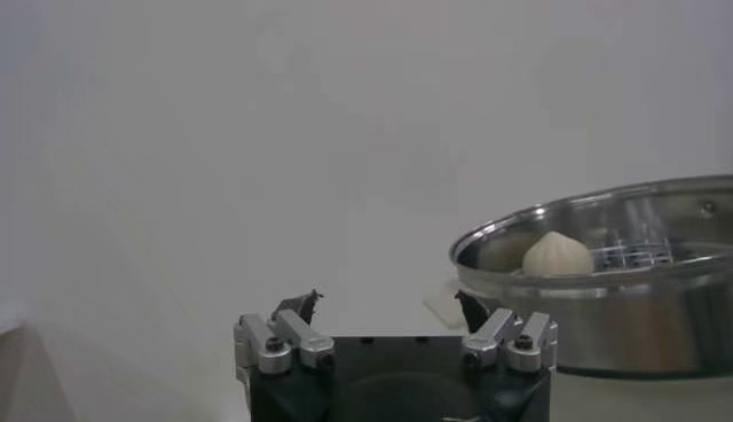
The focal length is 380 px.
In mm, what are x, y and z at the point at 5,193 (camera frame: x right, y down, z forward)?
(-557, -29, 573)

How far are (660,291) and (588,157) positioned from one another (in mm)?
477

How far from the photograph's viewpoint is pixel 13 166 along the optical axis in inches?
22.45

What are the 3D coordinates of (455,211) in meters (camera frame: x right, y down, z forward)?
(0.150, -0.002, 0.652)

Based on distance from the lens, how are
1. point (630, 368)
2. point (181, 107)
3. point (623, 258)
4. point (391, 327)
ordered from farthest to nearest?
point (391, 327)
point (181, 107)
point (623, 258)
point (630, 368)

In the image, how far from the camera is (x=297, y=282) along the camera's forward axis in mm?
641

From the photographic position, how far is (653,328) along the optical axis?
256 millimetres

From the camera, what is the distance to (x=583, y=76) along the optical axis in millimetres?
639

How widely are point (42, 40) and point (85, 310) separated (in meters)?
0.418

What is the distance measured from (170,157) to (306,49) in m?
0.276

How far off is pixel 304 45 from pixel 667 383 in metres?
0.597

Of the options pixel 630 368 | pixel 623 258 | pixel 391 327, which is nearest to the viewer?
pixel 630 368

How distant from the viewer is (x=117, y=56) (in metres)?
0.572

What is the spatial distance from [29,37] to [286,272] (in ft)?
1.709

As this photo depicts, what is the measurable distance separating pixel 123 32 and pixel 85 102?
0.400 feet

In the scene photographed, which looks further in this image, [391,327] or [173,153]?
[391,327]

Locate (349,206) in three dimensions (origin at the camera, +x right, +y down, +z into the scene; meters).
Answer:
(-0.031, -0.009, 0.634)

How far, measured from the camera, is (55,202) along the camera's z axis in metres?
0.583

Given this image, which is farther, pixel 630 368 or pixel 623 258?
pixel 623 258

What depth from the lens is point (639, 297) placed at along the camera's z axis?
25.4 cm

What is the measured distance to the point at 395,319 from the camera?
0.670 m

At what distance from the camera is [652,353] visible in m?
0.260

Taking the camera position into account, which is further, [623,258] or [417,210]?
[417,210]
